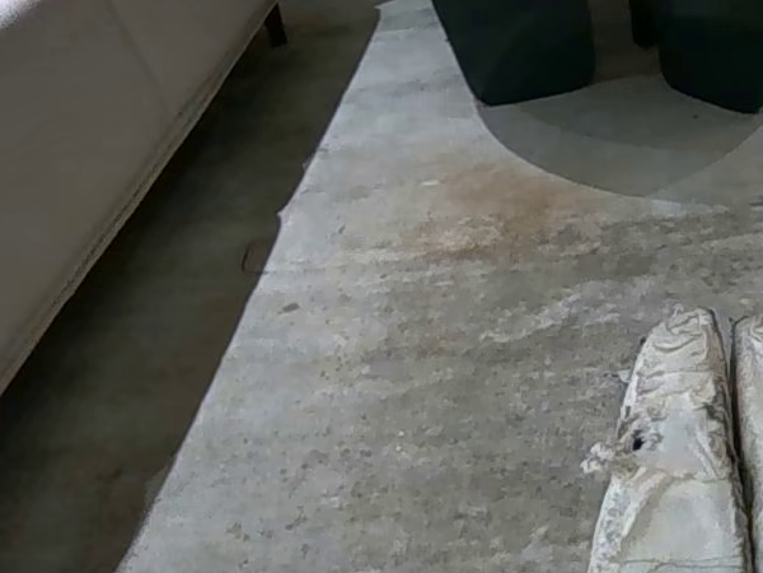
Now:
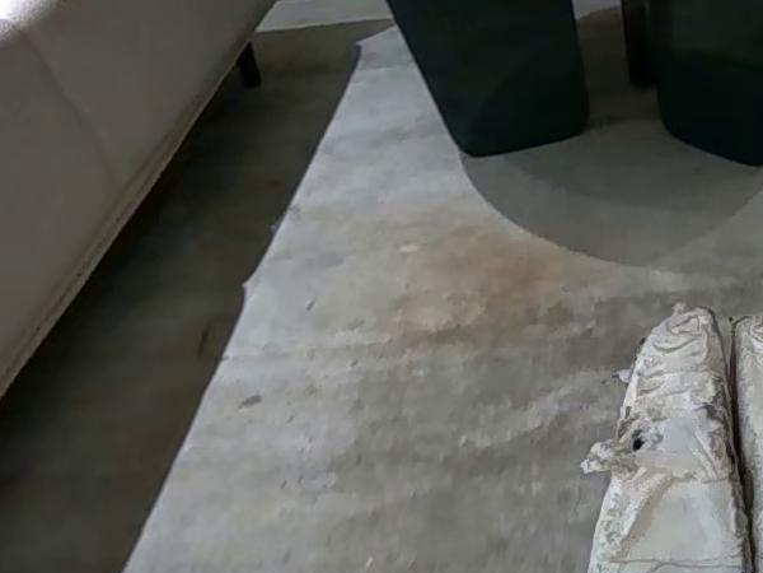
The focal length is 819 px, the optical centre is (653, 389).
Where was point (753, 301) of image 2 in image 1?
[743, 224]
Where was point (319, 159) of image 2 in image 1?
[345, 108]
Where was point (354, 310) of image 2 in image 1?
[381, 233]
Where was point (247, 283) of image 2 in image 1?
[282, 212]
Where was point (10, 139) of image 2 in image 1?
[84, 63]
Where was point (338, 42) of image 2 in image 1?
[358, 6]
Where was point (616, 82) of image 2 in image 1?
[621, 42]
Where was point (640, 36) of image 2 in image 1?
[644, 2]
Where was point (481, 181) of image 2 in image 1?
[495, 126]
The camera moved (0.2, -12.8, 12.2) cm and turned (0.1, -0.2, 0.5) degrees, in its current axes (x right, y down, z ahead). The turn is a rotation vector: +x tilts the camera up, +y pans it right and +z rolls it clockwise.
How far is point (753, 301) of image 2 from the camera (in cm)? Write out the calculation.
Match in image 1: (743, 224)
Lens distortion: small
Corrected for the turn = (743, 224) rotated by (-0.1, 0.2, -0.5) degrees = (744, 225)
Shift in y = 225 - 301 = -76 px
Pixels from centre = 225 - 389 = -164 px
Depth = (focal length * move down - pixels from centre * move ahead) / shift = (819 * (-12.8) - (-164) * 12.2) / (-76) = (-10483.2 - (-2000.8)) / (-76) = -8482.4 / (-76) = 111.6 cm
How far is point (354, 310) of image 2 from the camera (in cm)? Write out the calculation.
Match in image 1: (381, 233)
Lens distortion: small
Corrected for the turn = (381, 233) rotated by (-0.1, 0.2, -0.5) degrees = (383, 237)
Shift in y = 237 - 310 = -73 px
Pixels from centre = 237 - 389 = -152 px
Depth = (focal length * move down - pixels from centre * move ahead) / shift = (819 * (-12.8) - (-152) * 12.2) / (-73) = (-10483.2 - (-1854.4)) / (-73) = -8628.8 / (-73) = 118.2 cm
